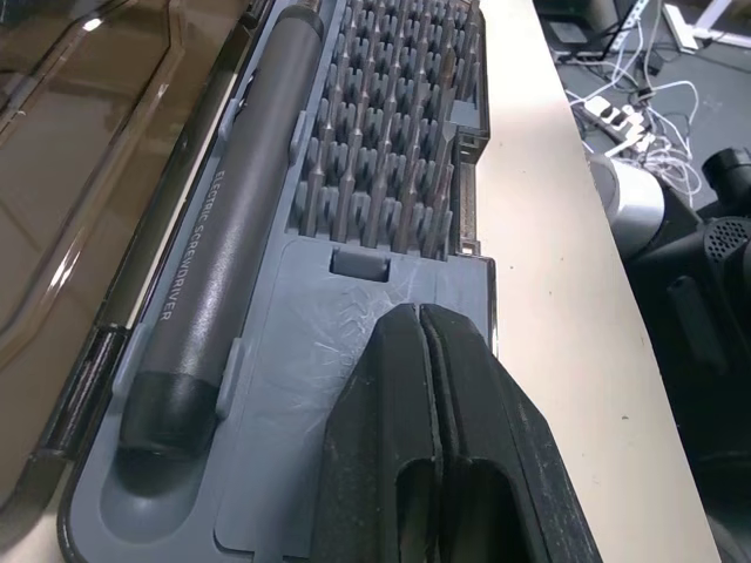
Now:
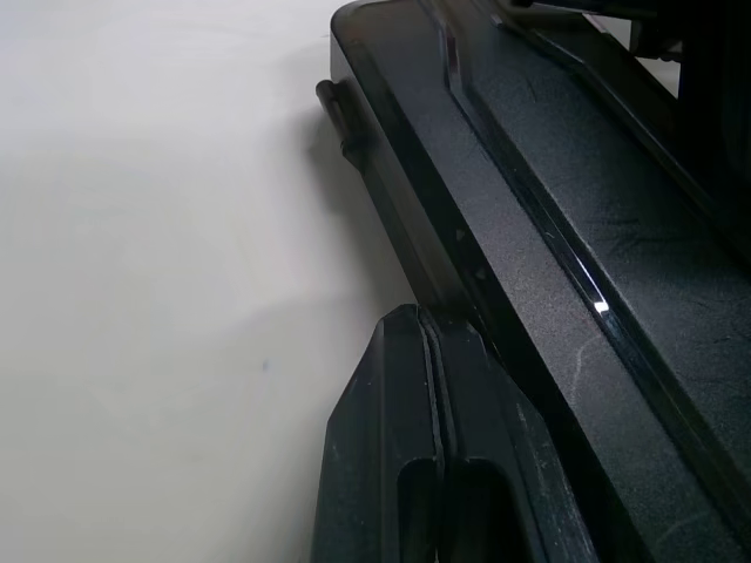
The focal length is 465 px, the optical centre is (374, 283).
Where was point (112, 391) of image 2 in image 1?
out of view
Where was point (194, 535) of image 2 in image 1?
out of view
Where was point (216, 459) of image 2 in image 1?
out of view
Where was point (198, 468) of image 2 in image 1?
out of view
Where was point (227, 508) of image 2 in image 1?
out of view
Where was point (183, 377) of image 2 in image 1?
out of view
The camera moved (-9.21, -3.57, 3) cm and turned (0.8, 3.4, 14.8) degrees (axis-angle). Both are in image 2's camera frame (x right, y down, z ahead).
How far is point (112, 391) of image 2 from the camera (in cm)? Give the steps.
In image 1: out of view, so can't triangulate
Depth by eye ≈ 9.8 cm
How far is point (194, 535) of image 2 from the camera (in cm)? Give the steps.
In image 1: out of view, so can't triangulate
Depth by eye ≈ 8.5 cm
